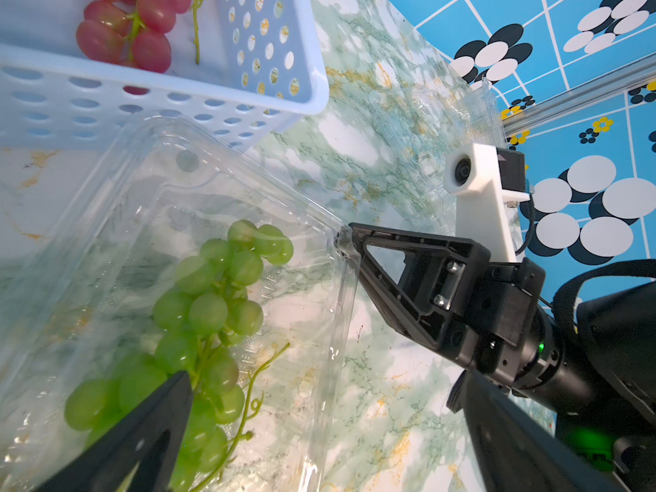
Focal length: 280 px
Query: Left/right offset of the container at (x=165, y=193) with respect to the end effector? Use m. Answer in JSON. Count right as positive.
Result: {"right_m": -0.095}
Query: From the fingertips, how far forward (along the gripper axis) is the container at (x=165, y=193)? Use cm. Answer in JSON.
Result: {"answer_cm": 9.8}
